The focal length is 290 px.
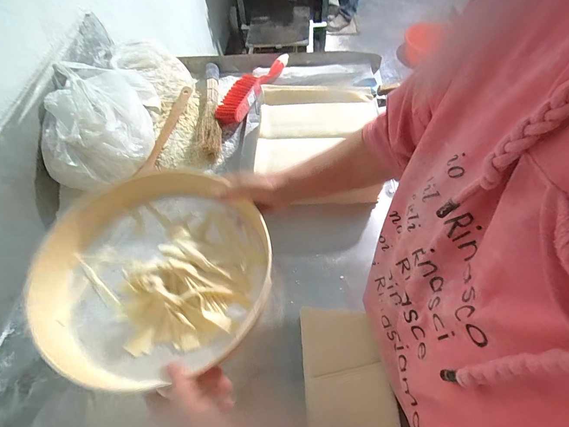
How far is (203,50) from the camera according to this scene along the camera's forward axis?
8.158ft

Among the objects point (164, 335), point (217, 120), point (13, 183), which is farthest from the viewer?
point (217, 120)

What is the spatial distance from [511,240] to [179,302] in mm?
371

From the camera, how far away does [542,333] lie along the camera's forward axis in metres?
0.143

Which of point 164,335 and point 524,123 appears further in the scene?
point 164,335

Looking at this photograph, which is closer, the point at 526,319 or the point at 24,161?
the point at 526,319

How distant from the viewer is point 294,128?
2.097 feet

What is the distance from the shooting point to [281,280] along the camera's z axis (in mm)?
539

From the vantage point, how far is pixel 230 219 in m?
0.491

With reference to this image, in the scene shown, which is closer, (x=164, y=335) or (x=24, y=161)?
(x=164, y=335)

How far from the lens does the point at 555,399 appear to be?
0.464 feet

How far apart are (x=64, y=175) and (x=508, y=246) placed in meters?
0.754

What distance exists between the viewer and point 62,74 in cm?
67.9

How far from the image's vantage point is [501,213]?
0.569 ft

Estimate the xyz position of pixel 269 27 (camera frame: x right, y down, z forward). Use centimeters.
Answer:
(-10.5, -129.0, 198.8)

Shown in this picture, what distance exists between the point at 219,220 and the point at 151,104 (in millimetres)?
499

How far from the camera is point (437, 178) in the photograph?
0.823 ft

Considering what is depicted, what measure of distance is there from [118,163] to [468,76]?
668 millimetres

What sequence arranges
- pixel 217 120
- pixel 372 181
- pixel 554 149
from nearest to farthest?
pixel 554 149 → pixel 372 181 → pixel 217 120

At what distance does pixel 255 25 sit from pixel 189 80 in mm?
1389

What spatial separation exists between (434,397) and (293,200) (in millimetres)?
296

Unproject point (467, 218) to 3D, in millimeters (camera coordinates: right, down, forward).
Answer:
(132, 4, 208)

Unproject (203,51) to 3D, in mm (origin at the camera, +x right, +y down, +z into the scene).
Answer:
(-704, -1415, 2506)
